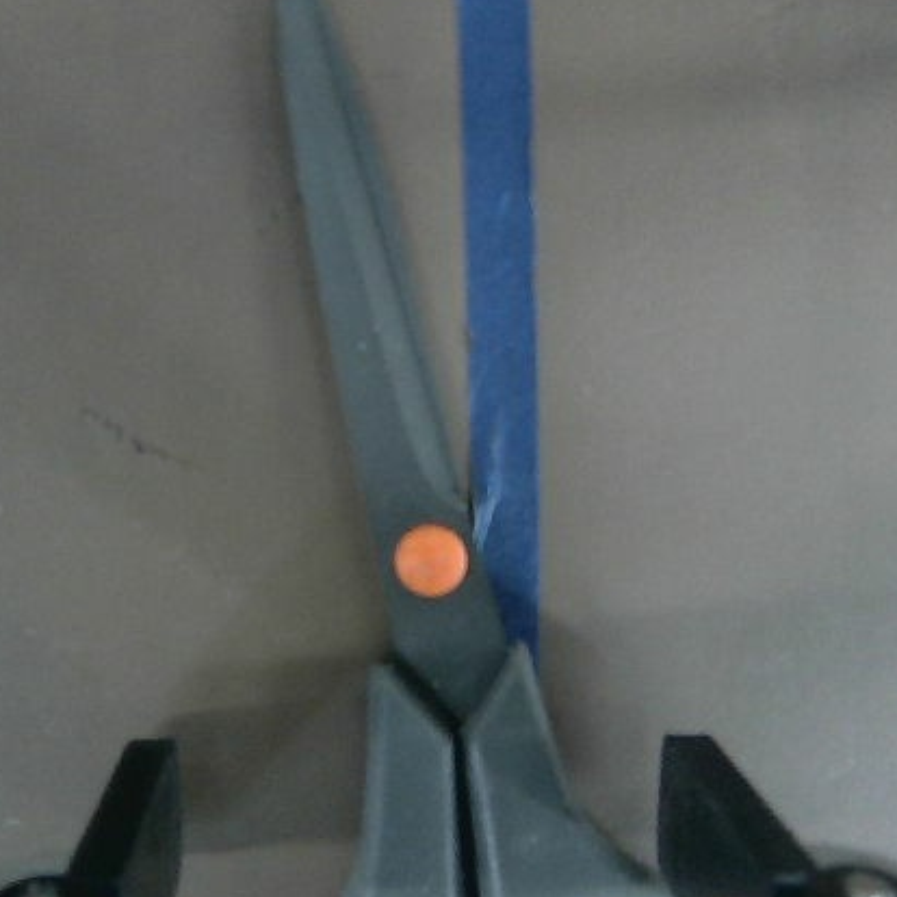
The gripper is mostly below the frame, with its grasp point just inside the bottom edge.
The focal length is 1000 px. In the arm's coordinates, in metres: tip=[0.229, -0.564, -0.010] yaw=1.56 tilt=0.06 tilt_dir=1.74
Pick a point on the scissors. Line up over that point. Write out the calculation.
Scissors: pixel (484, 861)
Spot straight below the gripper: (414, 854)
Offset right in the image ≈ 0.008 m
Offset up in the image ≈ 0.007 m
Image right, in the arm's axes = (cos(yaw), sin(yaw)) = (cos(1.56), sin(1.56)) = (0.011, 1.000)
Image up, in the arm's axes = (-sin(yaw), cos(yaw)) = (-1.000, 0.011)
Move = offset right × image right + offset up × image up = 0.008 × (0.011, 1.000) + 0.007 × (-1.000, 0.011) = (-0.007, 0.008) m
Goal = tip + move = (0.229, -0.564) + (-0.007, 0.008) = (0.222, -0.556) m
Length of the move = √((-0.007)² + 0.008²) = 0.011 m
Already lined up (within 0.02 m)? 0.011 < 0.02, so yes
